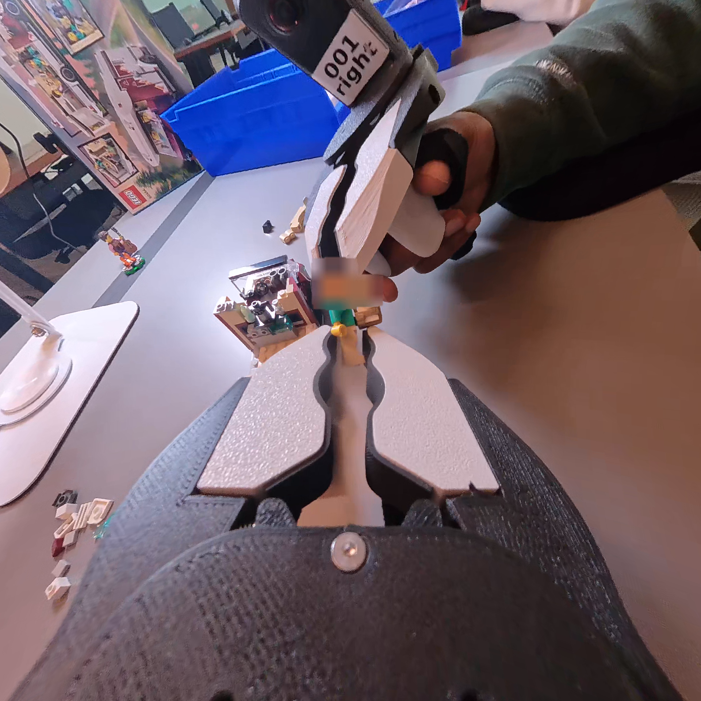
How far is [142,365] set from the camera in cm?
29.3

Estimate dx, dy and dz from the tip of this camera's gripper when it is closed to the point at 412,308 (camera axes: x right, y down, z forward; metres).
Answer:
(0.050, -0.025, 0.093)

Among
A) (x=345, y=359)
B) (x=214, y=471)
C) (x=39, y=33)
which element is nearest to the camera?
(x=214, y=471)

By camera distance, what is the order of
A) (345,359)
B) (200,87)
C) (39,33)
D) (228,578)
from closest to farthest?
(228,578)
(345,359)
(39,33)
(200,87)

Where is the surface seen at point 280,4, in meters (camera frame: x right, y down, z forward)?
(-0.035, -0.175, 0.148)

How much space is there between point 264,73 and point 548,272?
64.1 centimetres

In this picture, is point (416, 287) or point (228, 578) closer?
point (228, 578)

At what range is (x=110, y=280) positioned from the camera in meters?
0.42

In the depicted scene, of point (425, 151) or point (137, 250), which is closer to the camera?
point (425, 151)

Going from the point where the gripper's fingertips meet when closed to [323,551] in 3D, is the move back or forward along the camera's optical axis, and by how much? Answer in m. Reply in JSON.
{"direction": "back", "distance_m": 0.094}

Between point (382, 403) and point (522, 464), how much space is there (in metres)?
0.04

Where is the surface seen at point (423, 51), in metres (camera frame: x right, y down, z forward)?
(0.037, -0.151, 0.149)

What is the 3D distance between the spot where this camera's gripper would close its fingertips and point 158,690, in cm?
12.2

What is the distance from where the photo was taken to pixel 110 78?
445mm

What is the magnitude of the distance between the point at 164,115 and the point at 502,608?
2.205 ft

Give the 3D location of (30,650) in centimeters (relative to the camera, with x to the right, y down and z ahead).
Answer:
(-18.7, 17.5, 17.2)

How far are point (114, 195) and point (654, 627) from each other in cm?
76.7

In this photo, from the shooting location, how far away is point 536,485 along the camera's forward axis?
64 mm

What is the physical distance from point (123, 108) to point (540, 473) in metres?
0.71

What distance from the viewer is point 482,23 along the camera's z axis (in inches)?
24.72

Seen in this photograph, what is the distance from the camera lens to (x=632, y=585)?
0.400ft

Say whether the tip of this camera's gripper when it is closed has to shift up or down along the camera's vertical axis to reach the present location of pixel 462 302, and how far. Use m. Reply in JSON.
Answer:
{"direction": "up", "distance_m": 0.028}

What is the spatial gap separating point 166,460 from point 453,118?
0.23 meters

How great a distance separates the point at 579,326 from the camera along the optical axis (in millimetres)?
190

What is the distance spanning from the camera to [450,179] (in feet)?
0.47

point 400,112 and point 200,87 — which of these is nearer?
point 400,112

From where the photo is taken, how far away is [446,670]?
1.51 inches
